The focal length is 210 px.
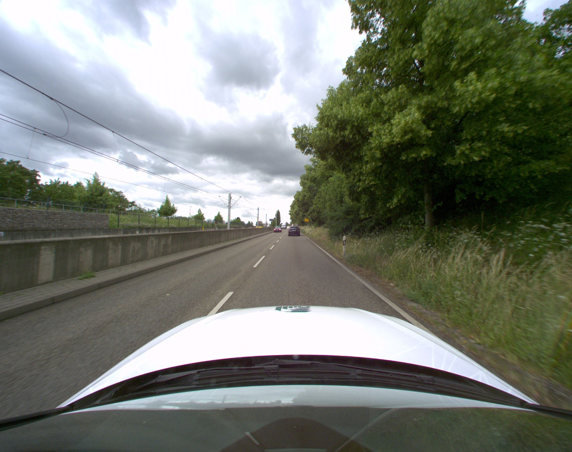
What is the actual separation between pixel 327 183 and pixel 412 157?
14.1 meters

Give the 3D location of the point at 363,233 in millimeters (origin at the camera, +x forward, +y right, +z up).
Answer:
(14490, 4986, -558)

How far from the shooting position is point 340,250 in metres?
12.1

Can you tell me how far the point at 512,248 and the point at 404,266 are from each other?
7.36ft

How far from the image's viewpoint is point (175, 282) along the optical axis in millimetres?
5964

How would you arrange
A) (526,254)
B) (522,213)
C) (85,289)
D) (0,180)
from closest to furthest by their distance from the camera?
(526,254), (85,289), (522,213), (0,180)

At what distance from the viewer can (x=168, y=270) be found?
7774 mm

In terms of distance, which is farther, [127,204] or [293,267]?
[127,204]

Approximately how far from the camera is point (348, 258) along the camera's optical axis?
8638 millimetres

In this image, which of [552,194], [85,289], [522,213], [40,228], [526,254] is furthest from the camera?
[40,228]

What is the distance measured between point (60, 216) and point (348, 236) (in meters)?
19.3

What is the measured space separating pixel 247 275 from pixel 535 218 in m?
8.14

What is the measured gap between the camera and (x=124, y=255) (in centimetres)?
742

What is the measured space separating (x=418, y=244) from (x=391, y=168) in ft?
9.65

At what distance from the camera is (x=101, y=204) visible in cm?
2507

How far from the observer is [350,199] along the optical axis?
8.91m

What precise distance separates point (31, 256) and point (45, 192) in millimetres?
58119

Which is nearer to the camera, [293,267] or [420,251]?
[420,251]

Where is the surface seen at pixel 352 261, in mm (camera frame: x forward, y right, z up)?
(8625, 2502, -1480)

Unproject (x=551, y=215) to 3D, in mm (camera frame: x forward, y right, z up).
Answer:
(5657, 6902, 246)

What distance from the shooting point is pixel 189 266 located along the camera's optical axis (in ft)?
27.0

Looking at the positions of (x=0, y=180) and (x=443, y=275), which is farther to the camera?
(x=0, y=180)

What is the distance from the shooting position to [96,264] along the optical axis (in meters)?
6.38
